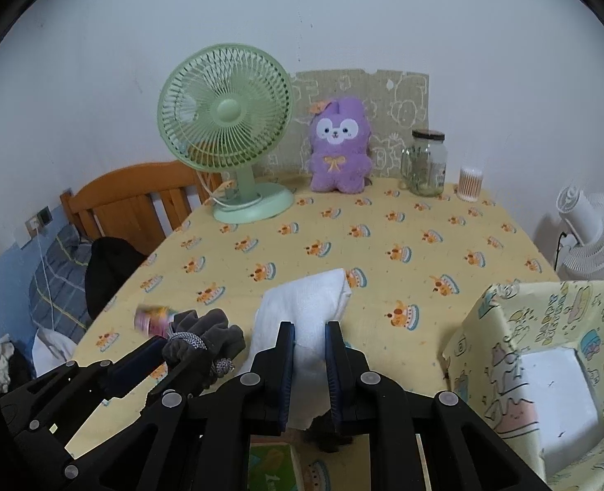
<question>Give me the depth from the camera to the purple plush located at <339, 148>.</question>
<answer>The purple plush located at <339, 148> sits about 49.1cm away.</answer>
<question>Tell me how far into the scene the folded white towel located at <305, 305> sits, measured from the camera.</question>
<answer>13.0cm, roughly.</answer>
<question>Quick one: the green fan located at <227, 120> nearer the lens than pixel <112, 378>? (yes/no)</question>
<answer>no</answer>
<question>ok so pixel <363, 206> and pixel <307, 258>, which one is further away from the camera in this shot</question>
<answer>Farther: pixel <363, 206></answer>
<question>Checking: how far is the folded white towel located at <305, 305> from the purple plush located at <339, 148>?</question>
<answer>They're about 43.5cm apart.</answer>
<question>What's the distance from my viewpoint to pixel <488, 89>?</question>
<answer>Estimated at 40.4cm.</answer>
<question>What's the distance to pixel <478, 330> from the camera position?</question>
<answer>That's 13.3cm.</answer>
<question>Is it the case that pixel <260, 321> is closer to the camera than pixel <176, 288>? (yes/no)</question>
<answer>yes</answer>
